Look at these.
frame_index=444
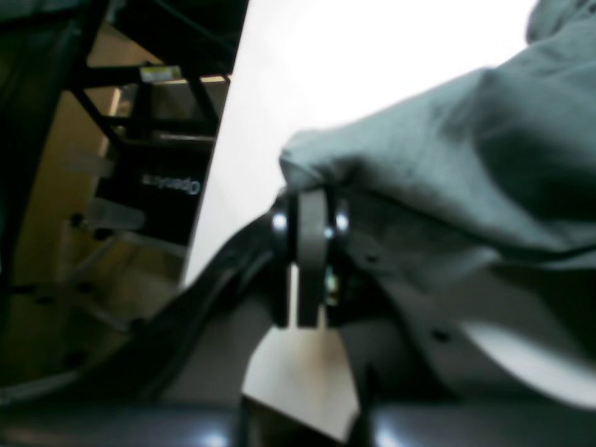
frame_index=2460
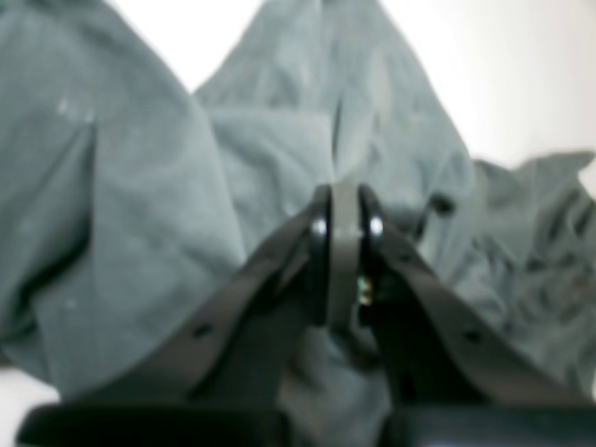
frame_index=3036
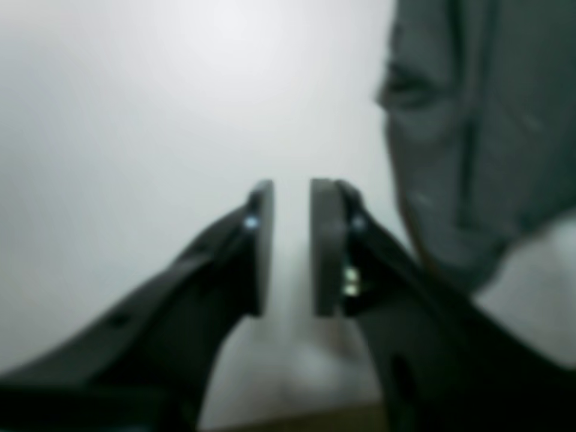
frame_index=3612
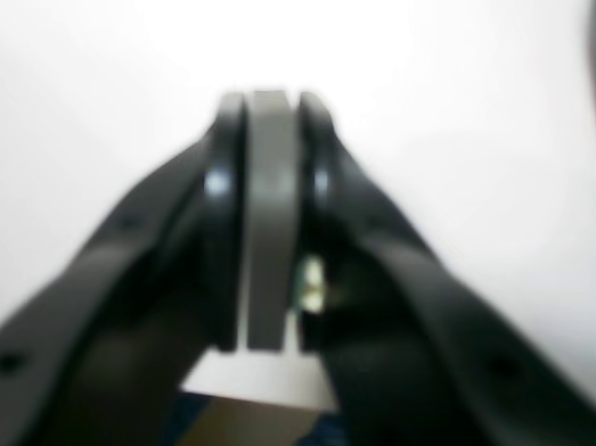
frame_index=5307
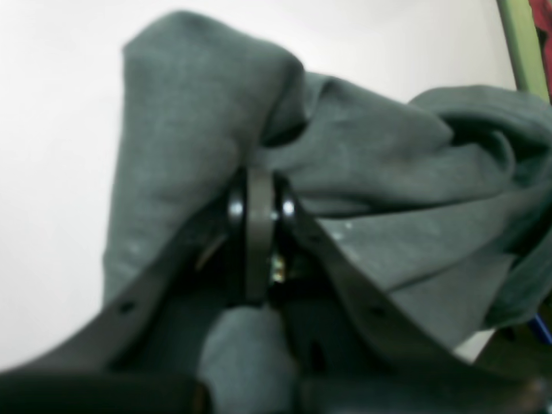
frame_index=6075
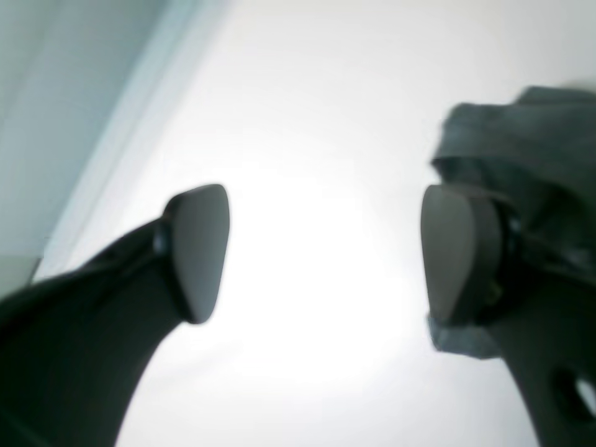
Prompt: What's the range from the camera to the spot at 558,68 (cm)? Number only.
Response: 18.3

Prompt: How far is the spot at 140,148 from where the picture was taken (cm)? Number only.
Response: 42.3

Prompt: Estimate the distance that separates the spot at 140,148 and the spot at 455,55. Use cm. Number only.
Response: 35.9

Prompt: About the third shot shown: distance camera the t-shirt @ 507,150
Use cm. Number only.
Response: 14.7

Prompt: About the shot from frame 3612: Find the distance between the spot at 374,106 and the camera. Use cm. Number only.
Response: 13.6

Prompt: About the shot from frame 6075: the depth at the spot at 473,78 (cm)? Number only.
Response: 21.0

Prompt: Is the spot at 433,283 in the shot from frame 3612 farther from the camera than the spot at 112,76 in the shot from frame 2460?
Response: No

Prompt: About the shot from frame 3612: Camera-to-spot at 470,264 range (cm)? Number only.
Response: 14.5

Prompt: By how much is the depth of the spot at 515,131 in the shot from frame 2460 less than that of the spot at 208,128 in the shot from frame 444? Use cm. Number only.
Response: 51.3

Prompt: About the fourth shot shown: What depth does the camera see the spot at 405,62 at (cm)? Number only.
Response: 12.8

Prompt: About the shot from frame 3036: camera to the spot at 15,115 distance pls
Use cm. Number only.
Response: 15.1

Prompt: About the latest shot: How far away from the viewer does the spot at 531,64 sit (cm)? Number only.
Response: 19.1

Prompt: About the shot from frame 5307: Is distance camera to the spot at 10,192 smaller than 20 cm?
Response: Yes

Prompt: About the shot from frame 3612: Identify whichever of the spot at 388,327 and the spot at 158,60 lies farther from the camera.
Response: spot at 158,60

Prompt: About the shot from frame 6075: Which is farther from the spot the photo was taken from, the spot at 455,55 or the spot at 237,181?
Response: spot at 237,181

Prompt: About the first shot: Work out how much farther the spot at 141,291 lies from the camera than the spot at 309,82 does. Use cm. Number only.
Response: 131.5

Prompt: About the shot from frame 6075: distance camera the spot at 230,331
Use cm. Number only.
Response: 30.4

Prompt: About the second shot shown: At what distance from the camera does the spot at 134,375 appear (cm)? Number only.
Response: 5.5

